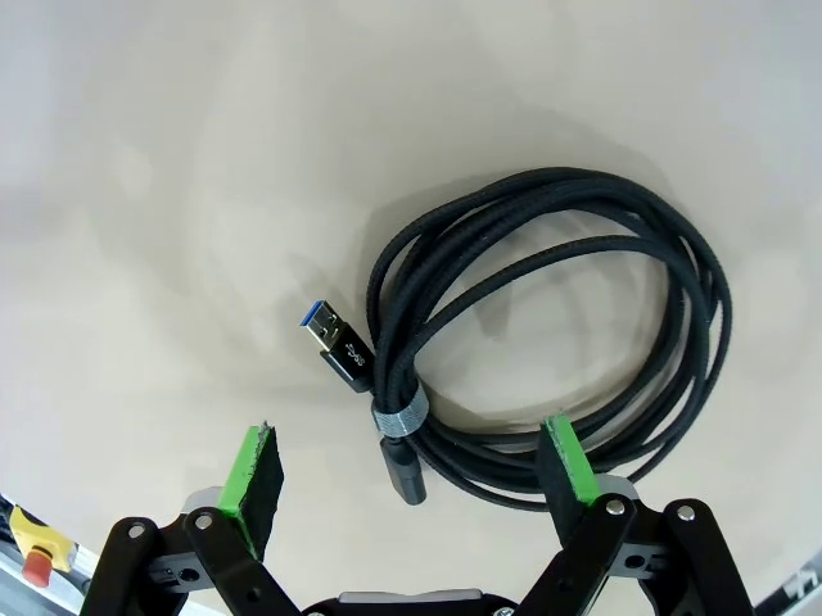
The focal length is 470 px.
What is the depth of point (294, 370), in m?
0.169
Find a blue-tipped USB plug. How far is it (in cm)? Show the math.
Location: (330, 336)
Endpoints: (326, 360), (357, 334)
Apparent size = sqrt((357 - 326)^2 + (360 - 334)^2) = 40 px
True size: about 1.3 cm
Depth = focal length * true size / apparent size = 470 * 1.3 / 40 = 15.3 cm
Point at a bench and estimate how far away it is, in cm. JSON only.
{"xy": [156, 193], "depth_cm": 13.7}
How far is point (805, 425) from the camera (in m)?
0.204
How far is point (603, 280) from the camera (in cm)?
15.7
